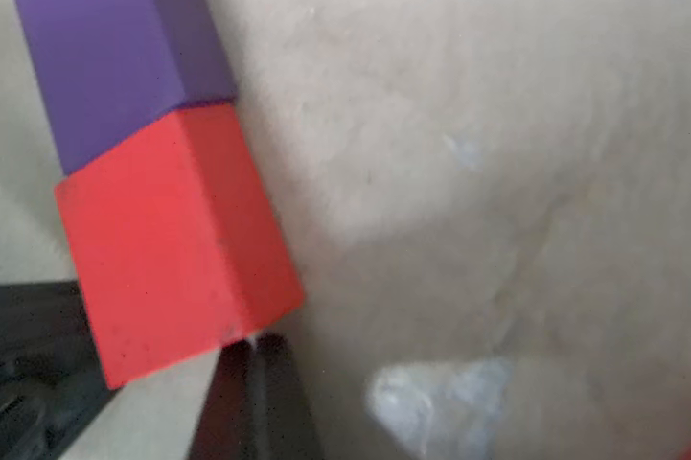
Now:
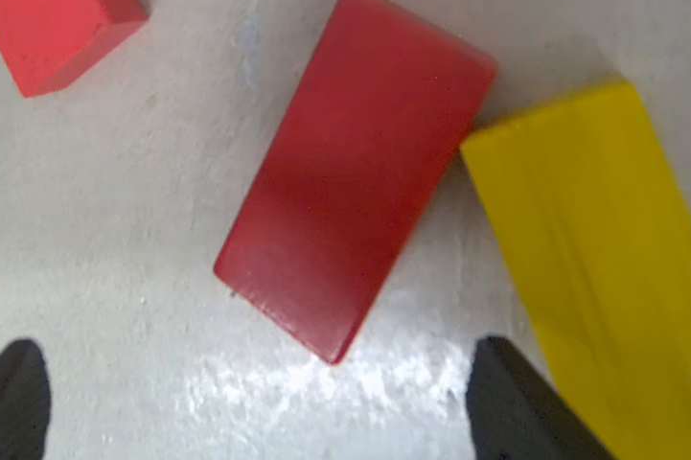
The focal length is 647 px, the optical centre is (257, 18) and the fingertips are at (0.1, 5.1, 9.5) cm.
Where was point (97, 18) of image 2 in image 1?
[229, 316]
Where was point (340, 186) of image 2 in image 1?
out of view
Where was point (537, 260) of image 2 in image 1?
out of view
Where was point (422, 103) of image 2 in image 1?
out of view
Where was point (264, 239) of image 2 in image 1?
out of view
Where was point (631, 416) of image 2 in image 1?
out of view
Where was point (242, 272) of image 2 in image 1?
out of view
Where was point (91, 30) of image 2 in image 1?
[217, 332]
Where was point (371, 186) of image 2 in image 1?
out of view
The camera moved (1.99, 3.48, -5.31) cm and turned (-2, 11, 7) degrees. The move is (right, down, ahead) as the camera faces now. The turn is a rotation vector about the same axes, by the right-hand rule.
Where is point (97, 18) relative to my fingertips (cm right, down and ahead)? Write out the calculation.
In image 1: (229, 316)
Lens distortion: small
With the camera's turn undone = (229, 316) rotated by (2, -11, -7) degrees = (140, 304)
Disparity in y = 304 - 18 = 286 px
Pixels from centre = 304 - 18 = 286 px
Depth = (focal length * move down - pixels from centre * move ahead) / disparity = (647 * 3.48 - 286 * (-5.31)) / 286 = (2251.56 - (-1518.66)) / 286 = 3770.22 / 286 = 13.2 cm
Right of the camera = (x - centre x) * depth / focal length = (97 - 257) * 13.2 / 647 = -3.3 cm
Down from the camera = (y - centre y) * depth / focal length = (18 - 18) * 13.2 / 647 = 0.0 cm
From the fingertips = (right, down, depth) - fingertips = (-3.3, 0.0, 13.2) - (0.1, 5.1, 9.5) = (-3.4, -5.1, 3.7) cm
Would the fingertips close on that exact spot? no
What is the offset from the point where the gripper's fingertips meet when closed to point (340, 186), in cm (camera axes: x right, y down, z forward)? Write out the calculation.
In image 1: out of view, so can't triangulate
Depth by eye: about 12.0 cm
Right of the camera: about 1.5 cm
Down from the camera: about 2.9 cm
From the fingertips = (right, down, depth) - fingertips = (1.5, 2.9, 12.0) - (0.1, 5.1, 9.5) = (1.4, -2.2, 2.5) cm
Would the fingertips close on that exact spot? no
